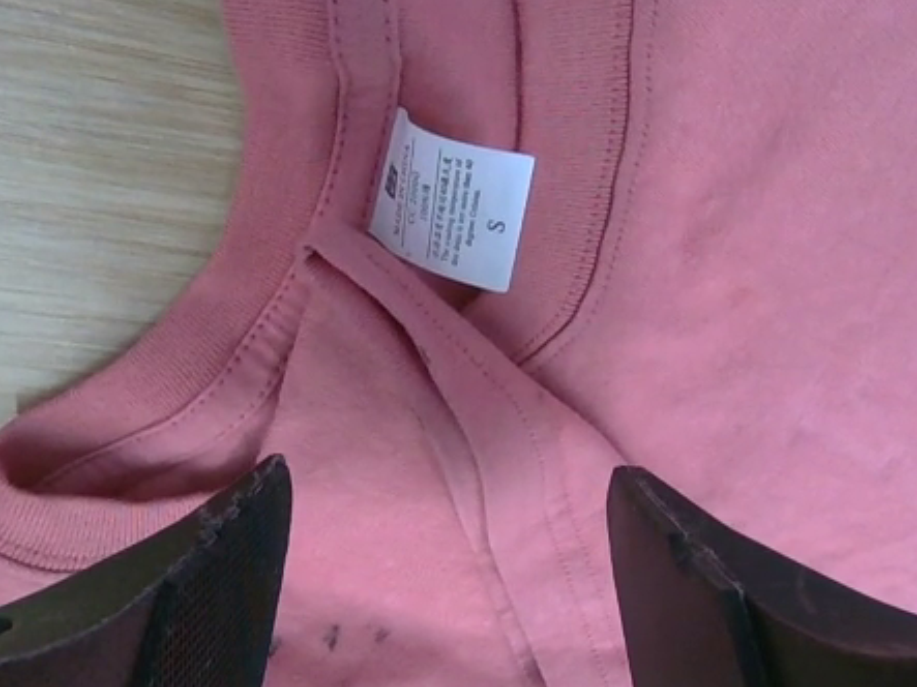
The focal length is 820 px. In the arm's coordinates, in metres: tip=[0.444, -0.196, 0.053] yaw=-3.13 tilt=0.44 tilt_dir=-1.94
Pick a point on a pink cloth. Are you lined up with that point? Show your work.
Pink cloth: pixel (818, 108)
Going straight down, the gripper lands at: (433, 402)
Offset right in the image: about 0.081 m
Offset up in the image: about 0.059 m
Image right, in the arm's axes = (cos(yaw), sin(yaw)) = (cos(-3.13), sin(-3.13)) = (-1.000, -0.012)
Image up, in the arm's axes = (-sin(yaw), cos(yaw)) = (0.012, -1.000)
Move = offset right * image right + offset up * image up = 0.081 * (-1.000, -0.012) + 0.059 * (0.012, -1.000) = (-0.080, -0.060) m
Target = tip + move = (0.444, -0.196) + (-0.080, -0.060) = (0.364, -0.256) m
Distance to move = sqrt((-0.080)^2 + (-0.060)^2) = 0.100 m
Lined up (within 0.02 m)? 0.100 >= 0.02, so no
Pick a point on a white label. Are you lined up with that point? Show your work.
White label: pixel (452, 197)
Going straight down, the gripper lands at: (433, 402)
Offset right in the image: about 0.003 m
Offset up in the image: about 0.046 m
Image right, in the arm's axes = (cos(yaw), sin(yaw)) = (cos(-3.13), sin(-3.13)) = (-1.000, -0.012)
Image up, in the arm's axes = (-sin(yaw), cos(yaw)) = (0.012, -1.000)
Move = offset right * image right + offset up * image up = 0.003 * (-1.000, -0.012) + 0.046 * (0.012, -1.000) = (-0.002, -0.046) m
Target = tip + move = (0.444, -0.196) + (-0.002, -0.046) = (0.442, -0.242) m
Distance to move = sqrt((-0.002)^2 + (-0.046)^2) = 0.046 m
Lined up (within 0.02 m)? 0.046 >= 0.02, so no
